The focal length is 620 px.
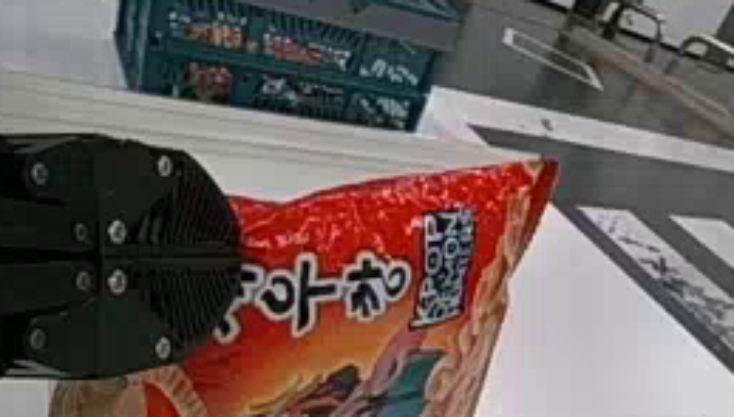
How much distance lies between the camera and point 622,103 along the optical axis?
5.55m

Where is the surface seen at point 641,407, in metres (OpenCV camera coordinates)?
(0.207, 0.150, 0.436)

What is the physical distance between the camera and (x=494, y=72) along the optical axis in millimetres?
4834

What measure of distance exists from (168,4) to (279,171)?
16.6cm

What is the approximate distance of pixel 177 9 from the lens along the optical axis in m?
0.56

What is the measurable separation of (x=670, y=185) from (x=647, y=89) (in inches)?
134.16

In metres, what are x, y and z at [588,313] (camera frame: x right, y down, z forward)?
(0.200, 0.095, 0.535)

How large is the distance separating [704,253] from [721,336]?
2.694 feet

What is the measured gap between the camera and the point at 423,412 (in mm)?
322

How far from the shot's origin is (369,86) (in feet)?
2.17

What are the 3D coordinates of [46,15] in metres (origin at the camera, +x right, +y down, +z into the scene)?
(-0.377, -0.227, 0.789)

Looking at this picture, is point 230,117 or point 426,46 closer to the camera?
point 230,117

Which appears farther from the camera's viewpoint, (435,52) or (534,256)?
(435,52)

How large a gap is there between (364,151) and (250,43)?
0.485 ft

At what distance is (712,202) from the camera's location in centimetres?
375.0

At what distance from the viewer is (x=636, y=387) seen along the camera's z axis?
0.46 m

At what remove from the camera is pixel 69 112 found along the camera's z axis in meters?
0.52

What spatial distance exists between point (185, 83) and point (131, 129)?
3.00 inches

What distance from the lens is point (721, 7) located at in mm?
11312

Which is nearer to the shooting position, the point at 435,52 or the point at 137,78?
the point at 137,78

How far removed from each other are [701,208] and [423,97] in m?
3.52
